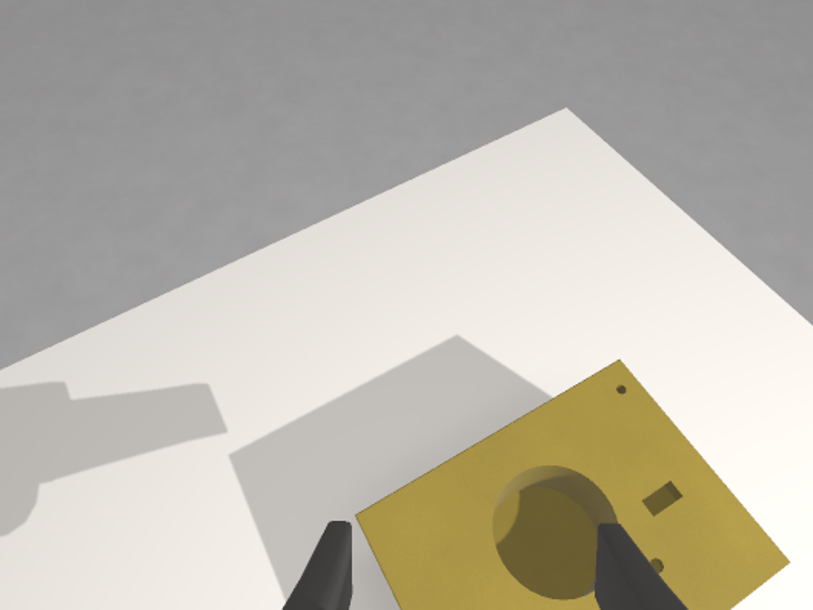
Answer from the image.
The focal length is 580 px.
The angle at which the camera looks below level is 58 degrees.
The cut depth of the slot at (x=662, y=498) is 0.7 cm.
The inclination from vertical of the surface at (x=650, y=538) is 90 degrees.
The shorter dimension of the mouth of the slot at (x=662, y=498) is 0.7 cm.
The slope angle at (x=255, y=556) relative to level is 0 degrees.
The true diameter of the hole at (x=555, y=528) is 4.5 cm.
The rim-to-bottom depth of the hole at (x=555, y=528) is 3.2 cm.
